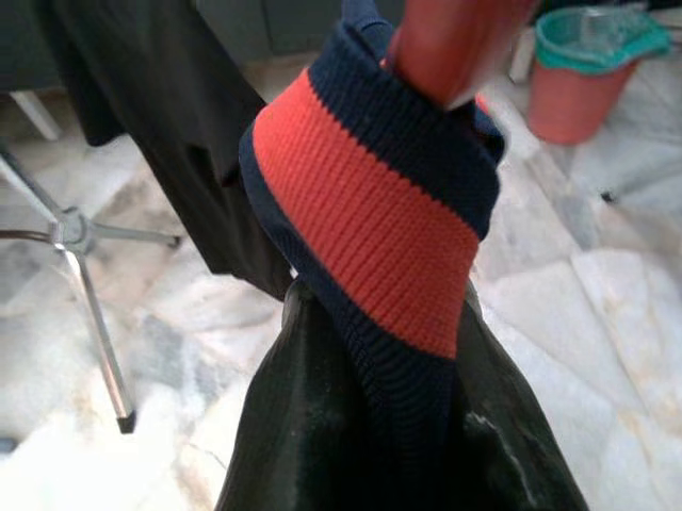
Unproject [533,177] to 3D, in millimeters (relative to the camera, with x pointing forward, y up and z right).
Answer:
(1109, 200, 486)

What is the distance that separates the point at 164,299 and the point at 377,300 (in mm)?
1000

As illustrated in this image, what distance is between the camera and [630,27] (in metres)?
1.014

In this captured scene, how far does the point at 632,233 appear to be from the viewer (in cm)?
97.2

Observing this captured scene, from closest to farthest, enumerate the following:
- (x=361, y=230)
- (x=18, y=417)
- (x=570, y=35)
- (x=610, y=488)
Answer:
(x=361, y=230) → (x=610, y=488) → (x=18, y=417) → (x=570, y=35)

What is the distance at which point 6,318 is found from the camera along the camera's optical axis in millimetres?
966

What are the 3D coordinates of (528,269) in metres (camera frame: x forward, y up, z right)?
(0.934, -0.034, 0.398)

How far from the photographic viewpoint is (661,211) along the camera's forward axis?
100.4cm

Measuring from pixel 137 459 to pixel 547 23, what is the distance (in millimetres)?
1320

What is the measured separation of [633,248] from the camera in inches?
37.22

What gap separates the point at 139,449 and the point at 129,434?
3.6cm

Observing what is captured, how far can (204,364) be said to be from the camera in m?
0.857

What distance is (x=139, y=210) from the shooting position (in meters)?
1.155

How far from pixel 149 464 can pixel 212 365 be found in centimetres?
19.8

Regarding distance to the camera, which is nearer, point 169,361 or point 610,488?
point 610,488

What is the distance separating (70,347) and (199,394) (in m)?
0.325

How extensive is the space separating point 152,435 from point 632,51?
4.135 ft

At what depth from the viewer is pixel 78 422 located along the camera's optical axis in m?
0.809

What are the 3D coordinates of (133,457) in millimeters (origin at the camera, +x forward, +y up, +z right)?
(765, -365, -380)

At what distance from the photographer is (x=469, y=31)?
56 mm

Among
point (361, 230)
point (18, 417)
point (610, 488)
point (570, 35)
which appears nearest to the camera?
point (361, 230)

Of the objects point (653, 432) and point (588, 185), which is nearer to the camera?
point (653, 432)

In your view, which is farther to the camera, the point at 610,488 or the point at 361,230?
the point at 610,488
